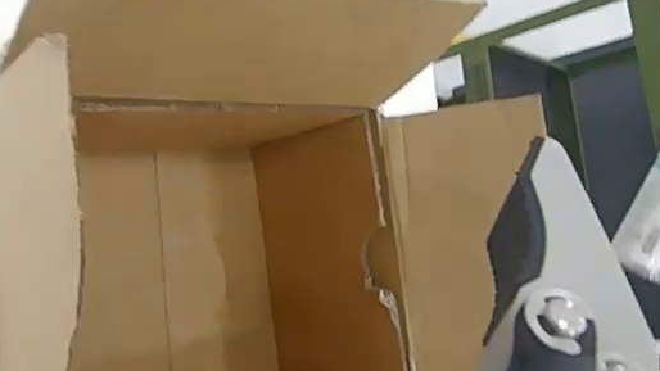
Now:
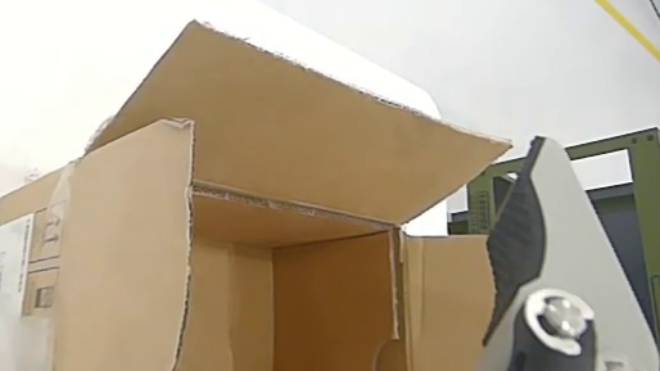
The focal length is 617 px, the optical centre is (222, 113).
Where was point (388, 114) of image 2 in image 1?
out of view
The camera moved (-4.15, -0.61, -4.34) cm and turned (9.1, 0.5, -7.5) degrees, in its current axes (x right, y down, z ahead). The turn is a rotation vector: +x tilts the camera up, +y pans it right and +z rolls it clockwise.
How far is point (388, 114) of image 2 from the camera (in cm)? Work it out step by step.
Match in image 1: out of view, so can't triangulate
Depth by eye ~ 39.9 cm
